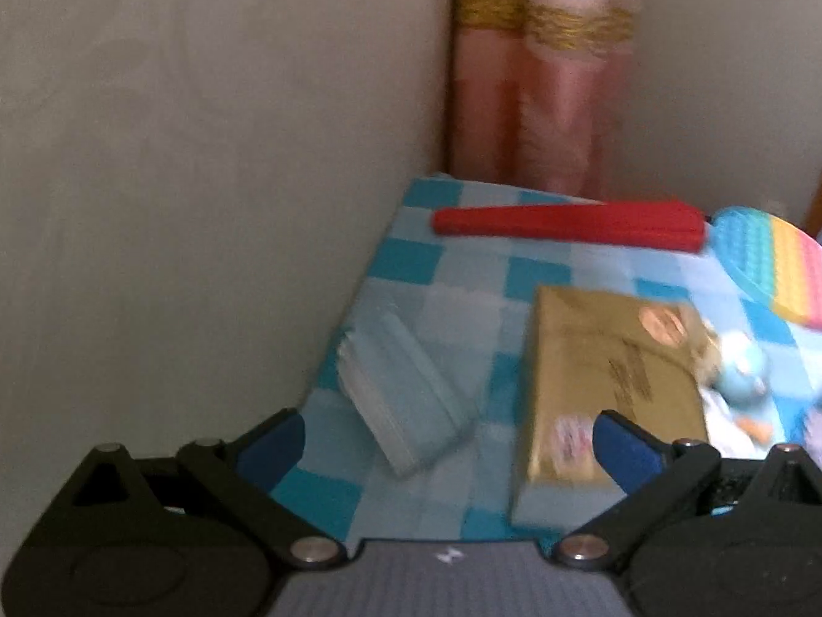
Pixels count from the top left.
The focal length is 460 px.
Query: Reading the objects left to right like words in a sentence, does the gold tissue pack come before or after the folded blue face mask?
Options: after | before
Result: after
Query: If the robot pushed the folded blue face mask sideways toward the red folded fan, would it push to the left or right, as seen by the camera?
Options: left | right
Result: right
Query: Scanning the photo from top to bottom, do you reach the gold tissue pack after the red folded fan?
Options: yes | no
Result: yes
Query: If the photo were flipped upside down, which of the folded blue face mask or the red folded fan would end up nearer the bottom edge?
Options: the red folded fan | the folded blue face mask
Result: the red folded fan
